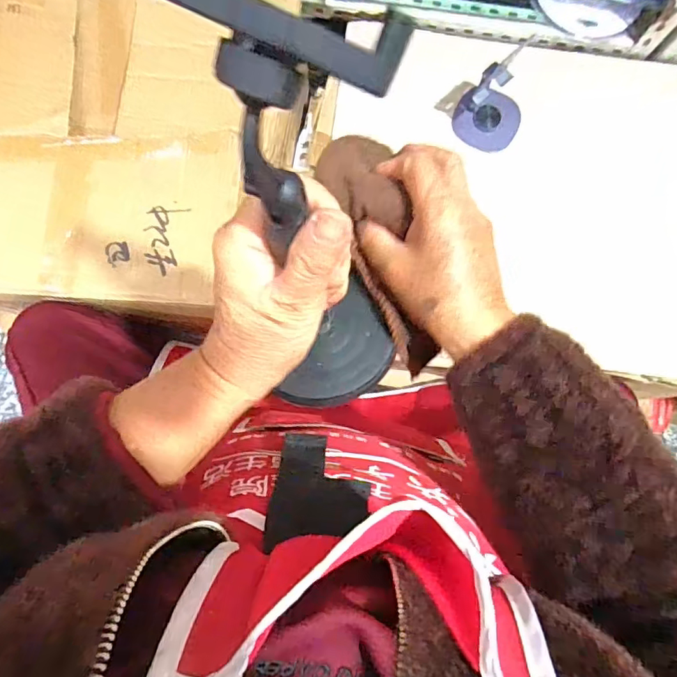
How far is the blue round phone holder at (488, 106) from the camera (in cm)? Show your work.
Endpoints: (519, 44), (501, 150)
Actual size: about 13.3 cm
Size in pixels = sqrt((519 - 501)^2 + (150 - 44)^2) = 108 px
Focal length: about 500 px
Distance from the camera = focal length * actual size / size in pixels = 500 * 13.3 / 108 = 61.6 cm
